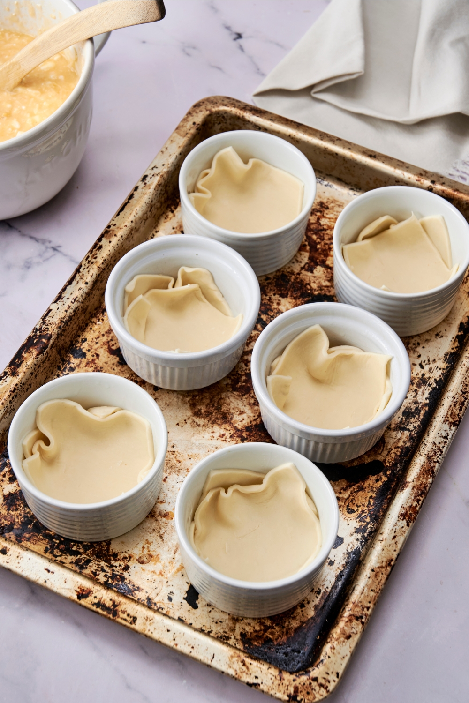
Could a parallel gripper set to 5 cm close around the white ramekin located at (x=250, y=590)?
No.

Can I get the width of the ramekin rim located at (x=247, y=583)?
Roughly 8.9 cm.

In three-dimensional space, how far apart are the white ramekin located at (x=250, y=590) and the ramekin rim located at (x=247, y=583)?
Roughly 0.4 cm.

Does the raw pastry dough located at (x=87, y=451) fit in 5 cm of space side to side?
No.

I'd like the distance from the camera to the white ramekin located at (x=250, y=590).
Roughly 58.0 cm.

